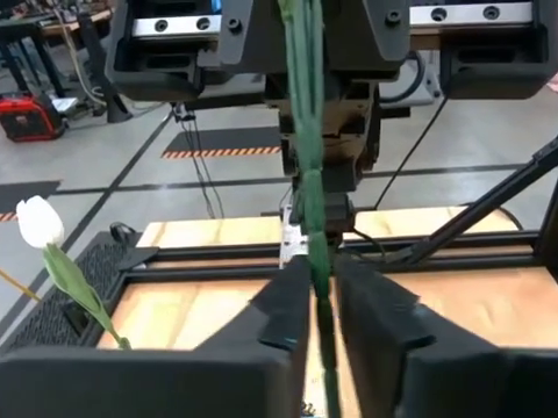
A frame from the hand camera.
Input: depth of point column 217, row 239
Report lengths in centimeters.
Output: Around 76.0 cm.
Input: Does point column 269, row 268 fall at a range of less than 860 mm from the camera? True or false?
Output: True.
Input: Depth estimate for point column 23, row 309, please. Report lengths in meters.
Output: Around 1.974 m.
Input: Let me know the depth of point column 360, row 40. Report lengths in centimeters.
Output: Around 13.1 cm.
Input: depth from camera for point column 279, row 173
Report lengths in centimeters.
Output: Around 278.0 cm.
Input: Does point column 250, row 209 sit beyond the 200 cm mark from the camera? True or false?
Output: True.
